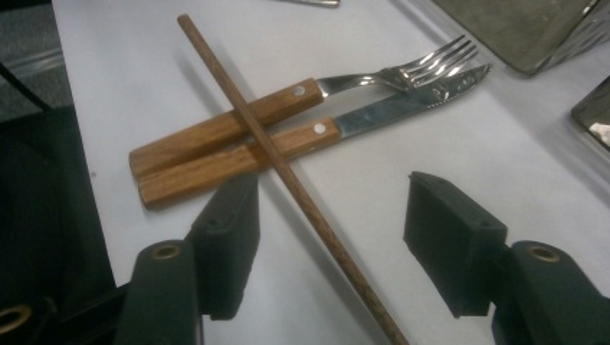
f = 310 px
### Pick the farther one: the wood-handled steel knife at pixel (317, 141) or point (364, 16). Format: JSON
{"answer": "point (364, 16)"}

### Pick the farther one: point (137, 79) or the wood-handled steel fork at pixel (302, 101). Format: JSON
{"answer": "point (137, 79)"}

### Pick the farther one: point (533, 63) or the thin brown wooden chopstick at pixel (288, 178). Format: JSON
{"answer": "point (533, 63)"}

